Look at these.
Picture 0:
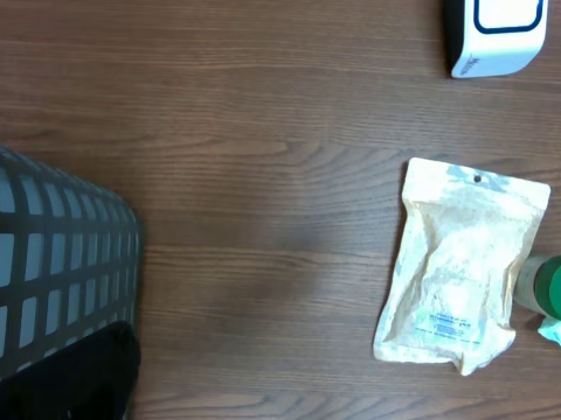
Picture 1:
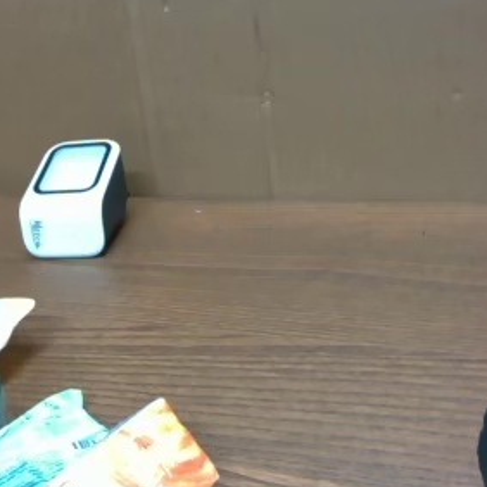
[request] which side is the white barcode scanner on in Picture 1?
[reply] Left.
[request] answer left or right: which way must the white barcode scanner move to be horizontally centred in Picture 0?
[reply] Left.
